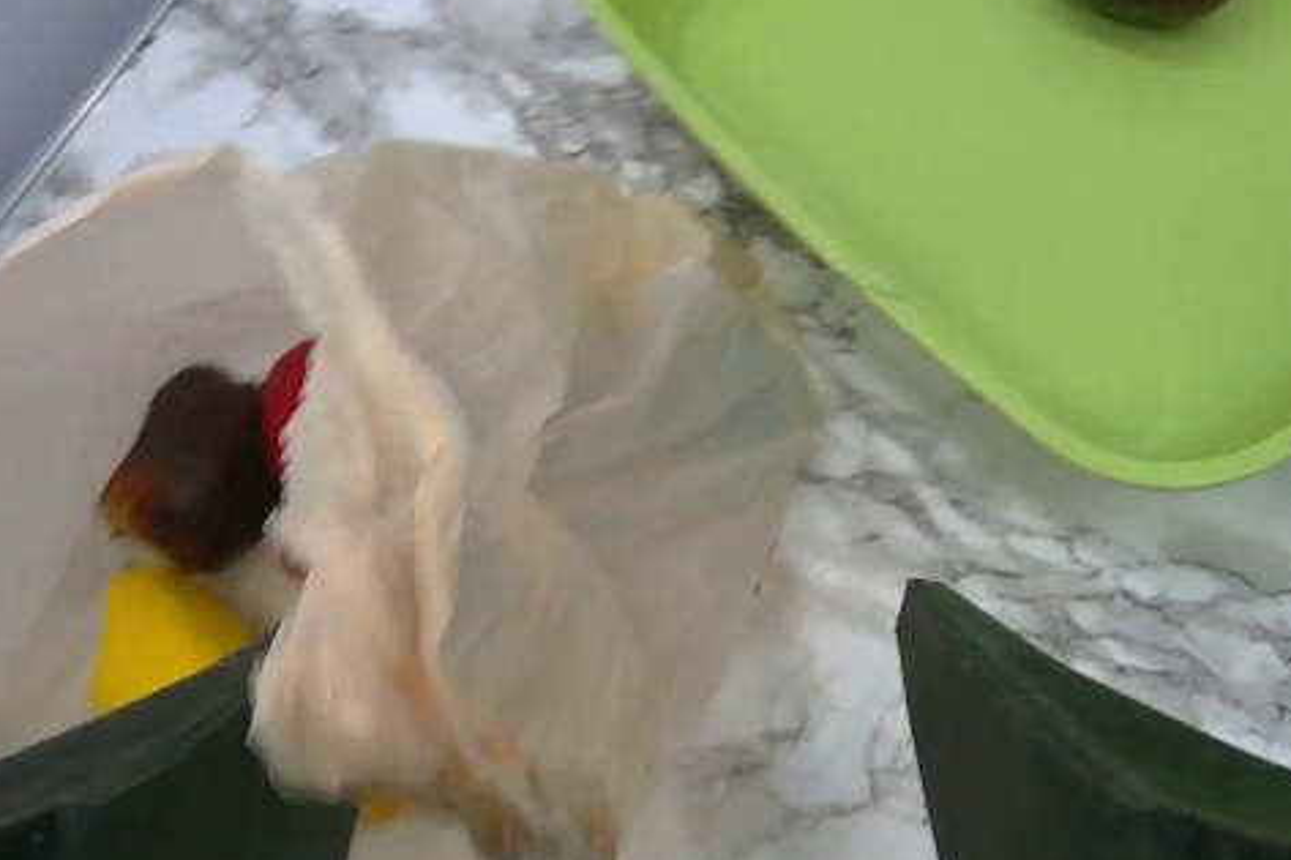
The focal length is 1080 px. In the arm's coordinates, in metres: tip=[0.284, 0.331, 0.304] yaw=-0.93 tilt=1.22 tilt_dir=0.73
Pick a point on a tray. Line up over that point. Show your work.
Tray: pixel (978, 217)
Spot straight below the gripper: (833, 755)
Gap right in the picture ≈ 0.073 m
Gap up in the picture ≈ 0.215 m
Picture right, in the arm's axes = (cos(yaw), sin(yaw)) = (cos(-0.93), sin(-0.93)) = (0.598, -0.802)
Picture up, in the arm's axes = (-sin(yaw), cos(yaw)) = (0.802, 0.598)
Move = gap right × picture right + gap up × picture up = 0.073 × (0.598, -0.802) + 0.215 × (0.802, 0.598) = (0.216, 0.070) m
Target = tip + move = (0.284, 0.331) + (0.216, 0.070) = (0.500, 0.401) m
Distance to move = √(0.216² + 0.070²) = 0.227 m
Lined up already (within 0.02 m)? 0.227 ≥ 0.02, so no
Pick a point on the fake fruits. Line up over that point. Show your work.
Fake fruits: pixel (195, 465)
Spot straight below the gripper: (833, 755)
Gap right in the picture ≈ -0.241 m
Gap up in the picture ≈ 0.111 m
Picture right, in the arm's axes = (cos(yaw), sin(yaw)) = (cos(-0.93), sin(-0.93)) = (0.598, -0.802)
Picture up, in the arm's axes = (-sin(yaw), cos(yaw)) = (0.802, 0.598)
Move = gap right × picture right + gap up × picture up = -0.241 × (0.598, -0.802) + 0.111 × (0.802, 0.598) = (-0.055, 0.260) m
Target = tip + move = (0.284, 0.331) + (-0.055, 0.260) = (0.229, 0.591) m
Distance to move = √((-0.055)² + 0.260²) = 0.266 m
Lined up already (within 0.02 m)? 0.266 ≥ 0.02, so no
